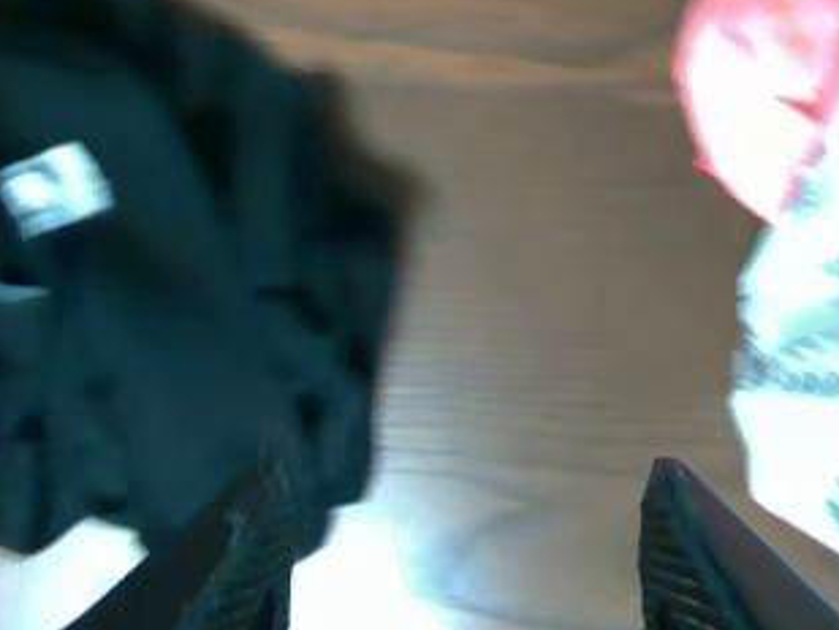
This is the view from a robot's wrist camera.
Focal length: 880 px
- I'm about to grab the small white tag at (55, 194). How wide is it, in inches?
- Best guess: 1.4 in.
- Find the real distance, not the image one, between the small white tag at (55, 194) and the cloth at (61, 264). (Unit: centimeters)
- Close to 2.9 cm.
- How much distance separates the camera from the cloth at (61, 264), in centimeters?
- It's 32.5 cm away.
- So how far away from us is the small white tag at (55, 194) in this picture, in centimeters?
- 33.5 cm or so.
